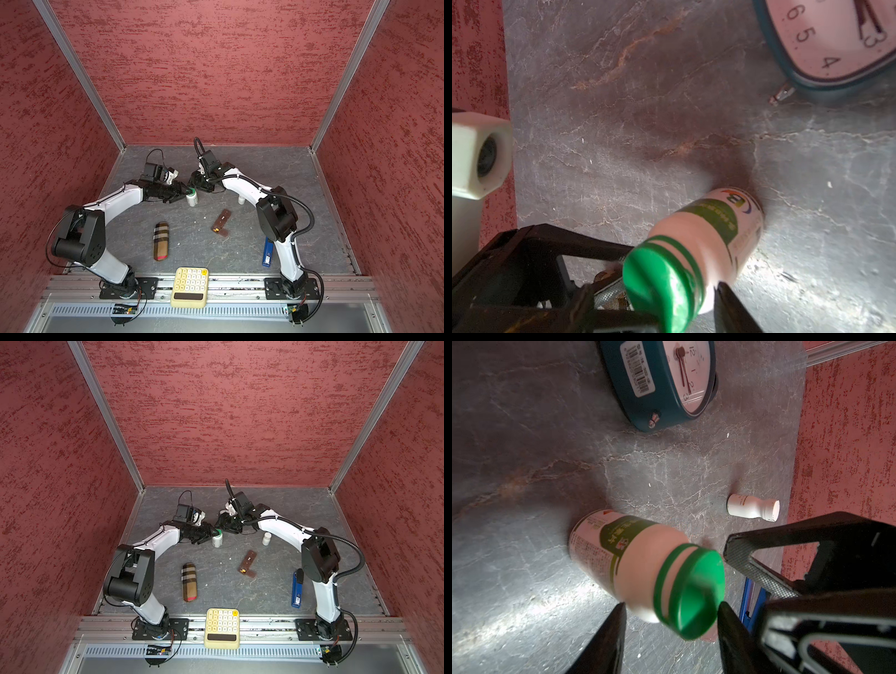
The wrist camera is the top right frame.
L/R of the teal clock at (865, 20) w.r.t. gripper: right
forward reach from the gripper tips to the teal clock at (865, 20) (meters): 0.049
